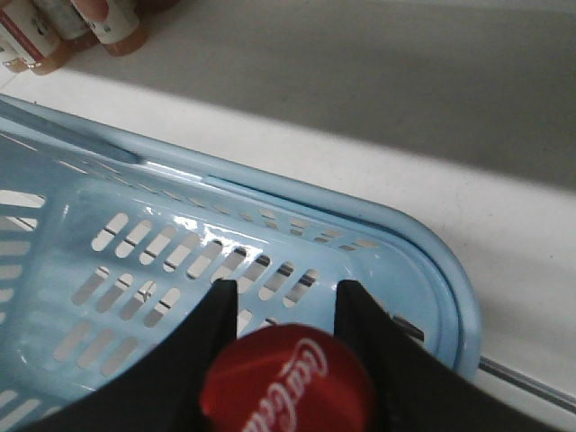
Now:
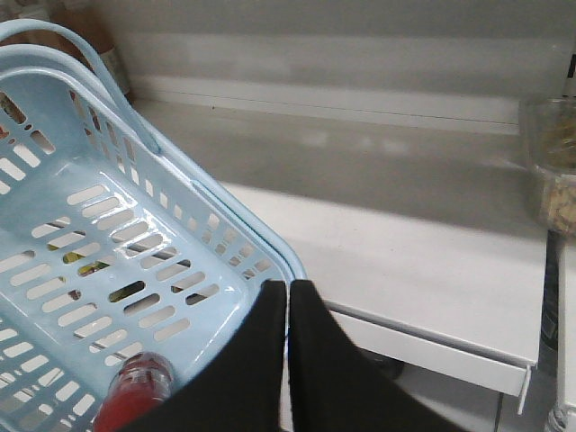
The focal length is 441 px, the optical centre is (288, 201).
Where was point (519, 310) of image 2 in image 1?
out of view
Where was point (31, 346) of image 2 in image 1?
hidden
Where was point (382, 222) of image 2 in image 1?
[534, 202]
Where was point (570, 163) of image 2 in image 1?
out of view
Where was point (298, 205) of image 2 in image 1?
[400, 167]
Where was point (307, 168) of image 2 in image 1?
[411, 99]
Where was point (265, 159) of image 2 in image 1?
[350, 84]
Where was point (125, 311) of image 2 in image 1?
hidden
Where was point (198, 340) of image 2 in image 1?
hidden
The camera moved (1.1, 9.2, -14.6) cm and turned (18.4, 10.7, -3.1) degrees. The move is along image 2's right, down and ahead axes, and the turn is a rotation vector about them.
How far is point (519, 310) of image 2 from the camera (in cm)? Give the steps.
In image 1: out of view, so can't triangulate
Estimated depth ~ 36.2 cm
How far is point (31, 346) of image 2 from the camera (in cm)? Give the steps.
In image 1: hidden, so can't triangulate
Estimated depth ~ 34.2 cm
